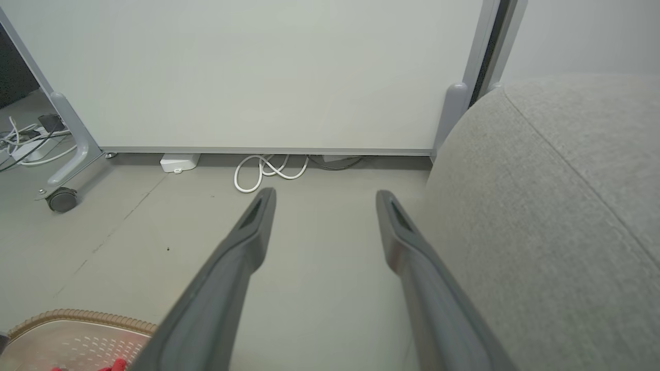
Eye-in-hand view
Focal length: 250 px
Of the two, point (593, 65) and point (182, 137), which is closest to the camera? point (593, 65)
How far into the scene is point (545, 82), counting from the camera in mm? Roughly is fine. Spell it out. two hundred thirty-five millimetres
Estimate the distance between the camera and point (297, 203). [mm] Roughly is fine. Spell it out. six hundred sixteen millimetres
Between point (545, 82) and point (297, 203), how far is it in mm? Roughly is fine. Spell it out. four hundred ninety-eight millimetres
Tell me the distance from the viewpoint to point (504, 79). [mm] Roughly is fine. Spell it out. four hundred ninety-six millimetres
Depth of point (99, 259) from the viewer in mm? Roughly is fine. Spell it out. five hundred fifteen millimetres
What's the distance to point (134, 251) from the camera position in mm? Roughly is fine. Spell it out. five hundred twenty-seven millimetres
